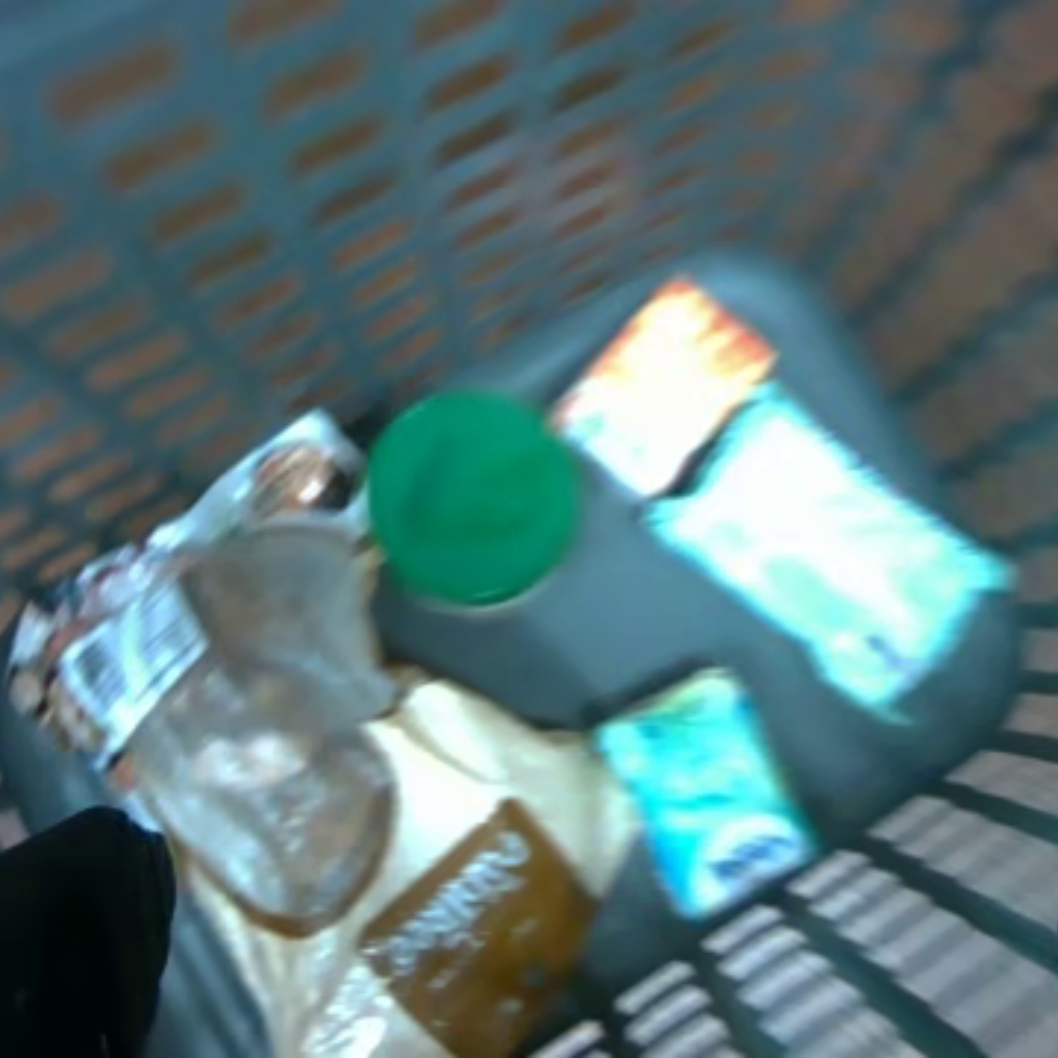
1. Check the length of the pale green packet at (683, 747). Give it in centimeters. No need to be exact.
7
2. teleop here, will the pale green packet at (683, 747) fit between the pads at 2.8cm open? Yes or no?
No
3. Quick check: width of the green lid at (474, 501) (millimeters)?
63
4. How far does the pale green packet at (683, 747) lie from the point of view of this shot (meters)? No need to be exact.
0.34
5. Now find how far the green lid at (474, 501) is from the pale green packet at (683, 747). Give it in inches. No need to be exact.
5
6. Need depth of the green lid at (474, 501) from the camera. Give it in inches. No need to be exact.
12
